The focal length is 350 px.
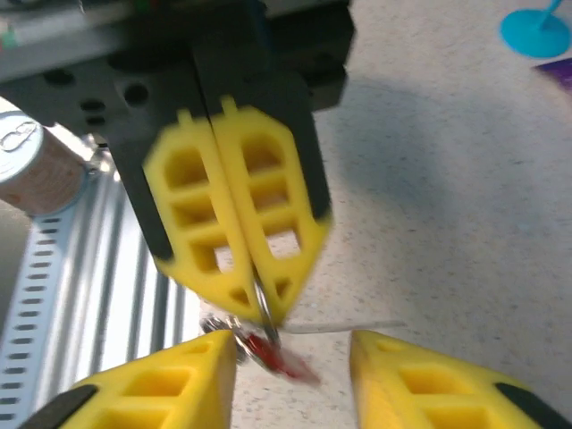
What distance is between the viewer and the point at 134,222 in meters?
0.327

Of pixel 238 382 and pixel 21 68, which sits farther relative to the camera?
pixel 238 382

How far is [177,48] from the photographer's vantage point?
9.0cm

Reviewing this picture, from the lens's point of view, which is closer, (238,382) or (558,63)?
(238,382)

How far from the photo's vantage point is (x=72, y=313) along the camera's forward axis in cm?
29.6

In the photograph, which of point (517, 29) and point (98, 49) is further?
point (517, 29)

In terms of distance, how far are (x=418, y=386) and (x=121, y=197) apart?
32.9cm

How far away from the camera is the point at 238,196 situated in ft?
0.304

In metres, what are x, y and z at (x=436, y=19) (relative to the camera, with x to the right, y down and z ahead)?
(0.174, -0.231, 0.403)

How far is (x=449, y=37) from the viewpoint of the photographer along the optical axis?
39.0 cm

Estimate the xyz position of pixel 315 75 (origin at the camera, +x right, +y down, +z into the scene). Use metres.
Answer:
(0.010, -0.052, 0.126)

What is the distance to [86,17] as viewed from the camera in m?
0.086

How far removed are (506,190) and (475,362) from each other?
154 mm

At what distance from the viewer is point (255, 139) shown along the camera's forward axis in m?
0.092

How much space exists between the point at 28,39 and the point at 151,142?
1.50 inches

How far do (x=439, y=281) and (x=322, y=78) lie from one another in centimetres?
21.9

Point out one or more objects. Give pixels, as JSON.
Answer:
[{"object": "red key", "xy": [275, 356]}]

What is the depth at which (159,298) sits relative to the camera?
0.975ft
